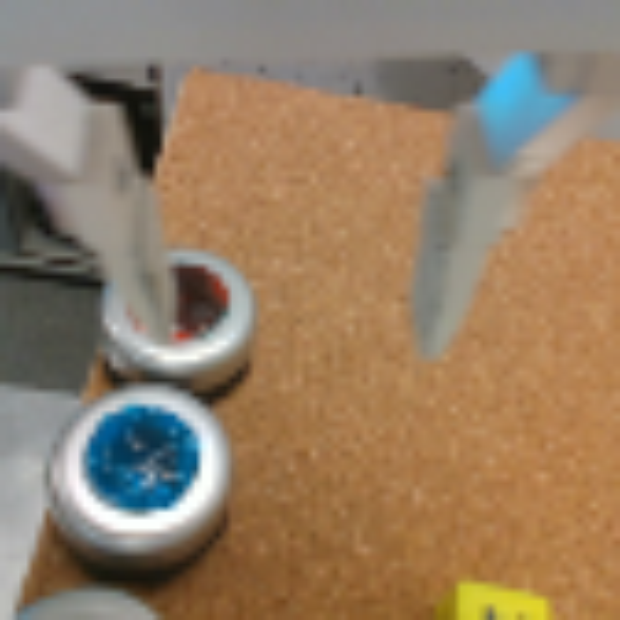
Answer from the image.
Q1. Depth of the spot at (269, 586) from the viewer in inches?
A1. From the lens, the spot at (269, 586) is about 12.1 in away.

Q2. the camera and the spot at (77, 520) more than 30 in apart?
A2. no

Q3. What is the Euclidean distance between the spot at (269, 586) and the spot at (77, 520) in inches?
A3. The 3D distance between the spot at (269, 586) and the spot at (77, 520) comes to 3.2 in.

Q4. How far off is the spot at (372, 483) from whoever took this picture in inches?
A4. Along the camera's viewing axis, the spot at (372, 483) is 13.3 in out.

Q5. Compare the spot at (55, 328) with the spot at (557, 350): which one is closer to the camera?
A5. For the spot at (55, 328) versus the spot at (557, 350), closer to the camera is the spot at (557, 350).

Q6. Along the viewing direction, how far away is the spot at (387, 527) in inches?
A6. Relative to the camera, the spot at (387, 527) sits at a depth of 12.9 in.

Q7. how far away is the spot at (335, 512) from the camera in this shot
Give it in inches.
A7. The distance from the camera to the spot at (335, 512) is 12.9 in.

